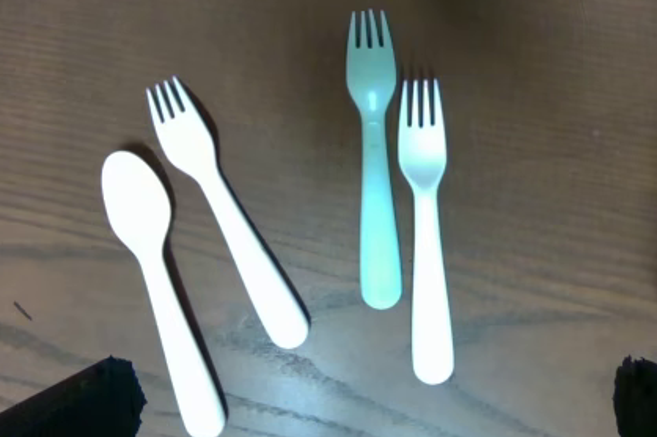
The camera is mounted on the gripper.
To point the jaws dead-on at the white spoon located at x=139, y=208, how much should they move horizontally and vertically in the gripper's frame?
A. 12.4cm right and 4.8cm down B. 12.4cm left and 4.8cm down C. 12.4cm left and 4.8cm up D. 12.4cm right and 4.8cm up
B
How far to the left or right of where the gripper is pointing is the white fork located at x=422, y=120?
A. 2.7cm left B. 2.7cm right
B
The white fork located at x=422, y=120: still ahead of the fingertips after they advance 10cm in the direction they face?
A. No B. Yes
B
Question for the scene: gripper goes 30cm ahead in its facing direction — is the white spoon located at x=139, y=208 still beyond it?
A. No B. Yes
A
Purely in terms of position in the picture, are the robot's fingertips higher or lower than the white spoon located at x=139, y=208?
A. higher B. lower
B
